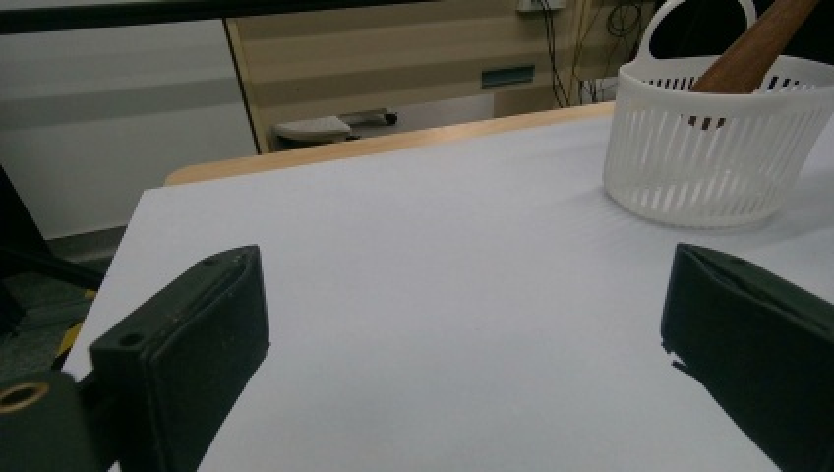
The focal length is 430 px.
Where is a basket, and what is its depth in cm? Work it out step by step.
Position in the image: (705, 160)
Opposite edges: (618, 88), (799, 169)
Size in the image = √((799 − 618)² + (169 − 88)²) = 198 px
Actual size ≈ 12.6 cm
Depth = focal length × actual size ÷ size in the image = 430 × 12.6 ÷ 198 = 27.4 cm
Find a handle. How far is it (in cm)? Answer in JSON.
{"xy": [644, 54], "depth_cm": 30.2}
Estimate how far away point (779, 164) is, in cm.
26.7
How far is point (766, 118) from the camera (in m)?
0.24
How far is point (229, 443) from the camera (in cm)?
17.9
